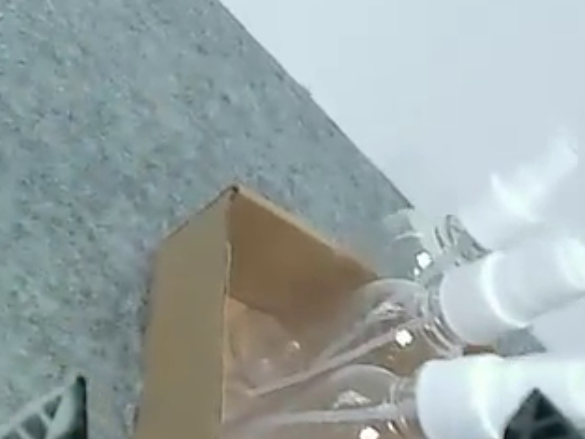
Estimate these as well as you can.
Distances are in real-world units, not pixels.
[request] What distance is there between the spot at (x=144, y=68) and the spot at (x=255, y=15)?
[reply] 15.5 cm
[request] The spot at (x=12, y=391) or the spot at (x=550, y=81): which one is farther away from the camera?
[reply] the spot at (x=550, y=81)
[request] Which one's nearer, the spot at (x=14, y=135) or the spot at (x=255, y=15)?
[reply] the spot at (x=14, y=135)
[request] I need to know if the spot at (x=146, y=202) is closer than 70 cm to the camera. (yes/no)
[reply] yes
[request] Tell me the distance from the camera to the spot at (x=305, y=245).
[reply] 31.3 cm
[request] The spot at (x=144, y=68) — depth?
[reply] 35.8 cm
